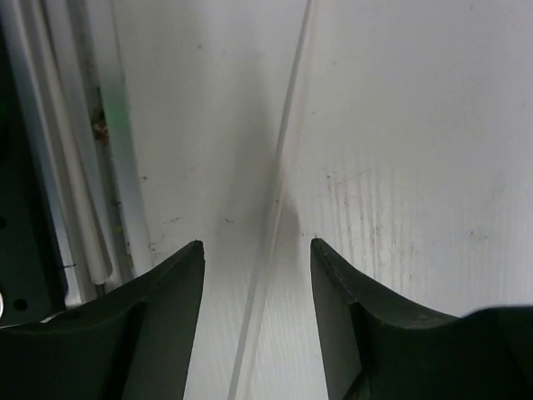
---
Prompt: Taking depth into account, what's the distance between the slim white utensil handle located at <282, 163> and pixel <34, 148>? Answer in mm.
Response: About 110 mm

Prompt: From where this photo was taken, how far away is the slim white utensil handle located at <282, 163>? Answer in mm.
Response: About 168 mm

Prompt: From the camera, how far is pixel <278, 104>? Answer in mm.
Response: About 164 mm

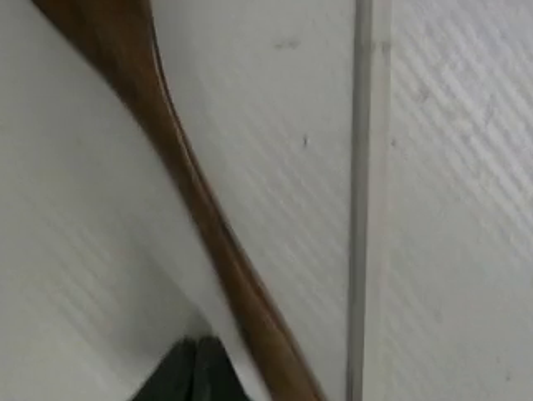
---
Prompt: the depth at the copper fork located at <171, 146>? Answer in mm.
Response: About 133 mm

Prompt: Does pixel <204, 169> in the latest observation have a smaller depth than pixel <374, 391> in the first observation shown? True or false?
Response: False

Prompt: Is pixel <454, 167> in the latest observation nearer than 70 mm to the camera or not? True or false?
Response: False

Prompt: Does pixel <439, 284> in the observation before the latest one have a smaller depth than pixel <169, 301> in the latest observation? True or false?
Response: False

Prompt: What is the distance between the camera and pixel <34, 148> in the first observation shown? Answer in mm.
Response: About 157 mm

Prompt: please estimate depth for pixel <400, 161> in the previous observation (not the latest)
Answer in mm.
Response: About 168 mm

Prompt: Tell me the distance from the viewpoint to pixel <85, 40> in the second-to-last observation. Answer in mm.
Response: About 160 mm

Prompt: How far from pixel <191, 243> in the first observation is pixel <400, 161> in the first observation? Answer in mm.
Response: About 103 mm

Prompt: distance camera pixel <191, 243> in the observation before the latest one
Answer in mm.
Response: About 140 mm

